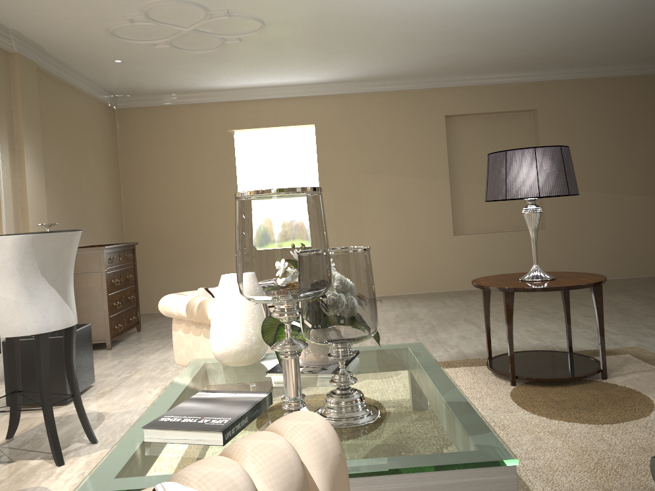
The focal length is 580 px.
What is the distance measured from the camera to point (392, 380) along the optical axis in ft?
19.7

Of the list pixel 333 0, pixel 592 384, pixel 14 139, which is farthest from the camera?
pixel 14 139

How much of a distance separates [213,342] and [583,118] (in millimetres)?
5459

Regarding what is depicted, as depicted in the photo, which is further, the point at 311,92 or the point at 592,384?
the point at 311,92

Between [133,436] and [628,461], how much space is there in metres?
6.23

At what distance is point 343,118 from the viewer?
250 inches

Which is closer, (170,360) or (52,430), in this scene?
(52,430)

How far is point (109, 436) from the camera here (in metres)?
2.67

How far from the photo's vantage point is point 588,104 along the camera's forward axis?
6393mm

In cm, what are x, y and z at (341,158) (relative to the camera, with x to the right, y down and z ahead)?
(16, -95, 638)

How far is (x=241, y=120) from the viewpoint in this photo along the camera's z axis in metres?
6.35

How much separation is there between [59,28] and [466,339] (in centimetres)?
360

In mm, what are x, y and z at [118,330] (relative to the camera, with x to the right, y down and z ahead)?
(-1707, 693, 4799)

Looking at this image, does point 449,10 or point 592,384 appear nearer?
point 592,384

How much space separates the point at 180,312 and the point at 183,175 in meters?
3.59

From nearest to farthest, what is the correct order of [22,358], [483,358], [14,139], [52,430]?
1. [52,430]
2. [22,358]
3. [483,358]
4. [14,139]

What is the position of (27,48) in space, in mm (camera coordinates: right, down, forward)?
(-2239, -1470, 4282)

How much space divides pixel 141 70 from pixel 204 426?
438 centimetres

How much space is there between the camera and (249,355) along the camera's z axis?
96.0 inches

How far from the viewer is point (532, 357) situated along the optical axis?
10.7 ft

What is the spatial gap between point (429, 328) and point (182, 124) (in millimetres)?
3584

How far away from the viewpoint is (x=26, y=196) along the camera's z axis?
4187 mm

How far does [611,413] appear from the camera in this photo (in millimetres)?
2472
